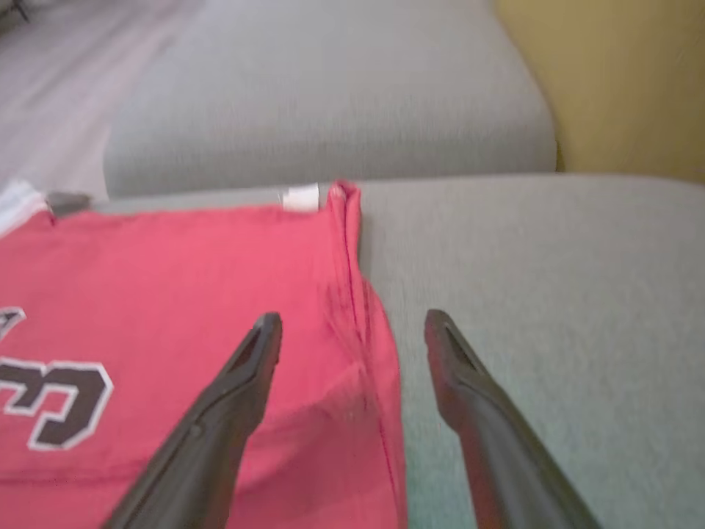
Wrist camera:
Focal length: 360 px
What distance is pixel column 70, row 422 from the camera at?
(A) 0.160 metres
(B) 0.225 metres
(C) 0.114 metres
Answer:
A
Determine whether the garment at column 170, row 258 is located at a distance greater than 0.2 metres from the camera.
(A) No
(B) Yes
Answer:
B
From the camera, how far is pixel column 195, row 54?
(A) 0.516 metres
(B) 0.763 metres
Answer:
A
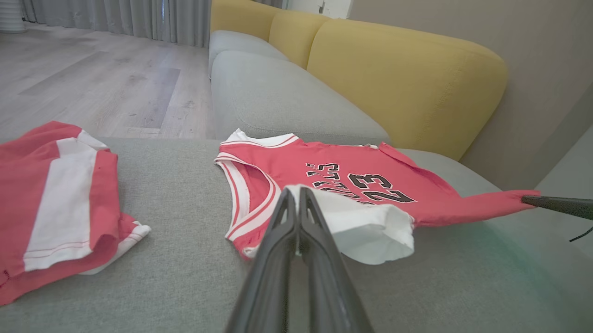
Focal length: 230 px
What distance is pixel column 341, row 275 from the camera at?
(A) 0.306 metres
(B) 0.140 metres
(C) 0.029 metres
(D) 0.064 metres
Answer:
D
Determine whether the beige wall at column 533, row 28 is located at a distance greater than 0.5 metres from the camera.
(A) No
(B) Yes
Answer:
B
From the camera, how far is pixel column 320, row 154?
(A) 0.239 metres
(B) 0.834 metres
(C) 0.446 metres
Answer:
C
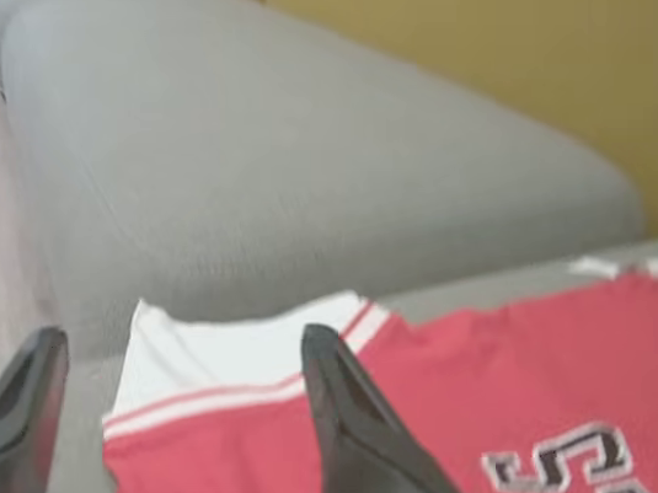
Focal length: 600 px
What distance is the yellow backrest at column 561, row 12 from the camera at?
(A) 0.815 metres
(B) 1.522 metres
(C) 2.844 metres
(D) 5.314 metres
Answer:
A
Determine whether the garment at column 625, row 370 is located at a distance greater than 0.7 metres from the camera.
(A) No
(B) Yes
Answer:
A
From the camera, how far is pixel column 557, row 165?
(A) 0.673 metres
(B) 1.374 metres
(C) 2.805 metres
Answer:
A
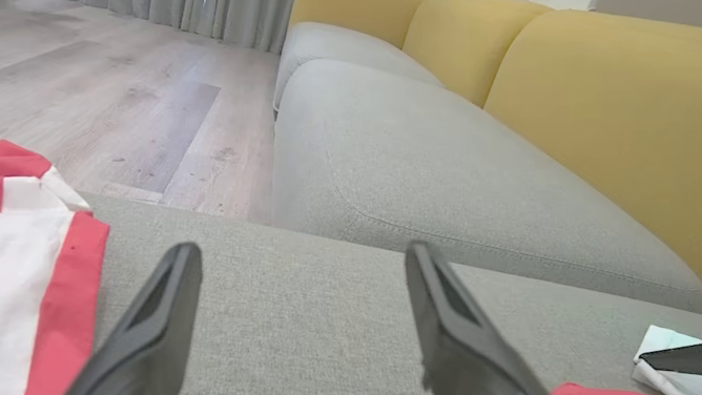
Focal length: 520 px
What distance is pixel column 690, row 327 from the camera at?
(A) 0.759 metres
(B) 0.471 metres
(C) 1.223 metres
Answer:
B
Determine whether pixel column 497, row 76 is located at a distance greater than 3 metres from the camera.
(A) No
(B) Yes
Answer:
A
From the camera, how far is pixel column 218, row 32?
(A) 0.477 metres
(B) 1.779 metres
(C) 0.921 metres
(D) 3.437 metres
Answer:
D
